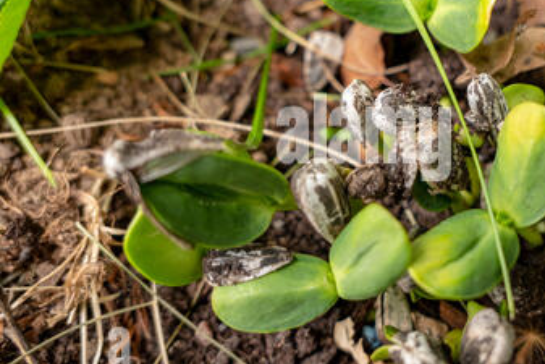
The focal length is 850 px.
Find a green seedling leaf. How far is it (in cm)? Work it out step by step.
Pixel: (217, 199)
Opposite edges: (147, 204), (290, 194)
Apparent span = sqrt((290 - 147)^2 + (204 - 194)^2) = 143 px
Actual span: about 1.8 cm
Distance = focal length * actual span / apparent span = 850 * 1.8 / 143 = 10.7 cm
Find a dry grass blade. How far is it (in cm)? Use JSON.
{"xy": [164, 301], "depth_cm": 12.3}
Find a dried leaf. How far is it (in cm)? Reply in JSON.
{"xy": [528, 52], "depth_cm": 12.9}
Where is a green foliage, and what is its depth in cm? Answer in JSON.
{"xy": [385, 7], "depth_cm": 11.8}
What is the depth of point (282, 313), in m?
0.11
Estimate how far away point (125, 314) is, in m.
0.12
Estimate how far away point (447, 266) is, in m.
0.10
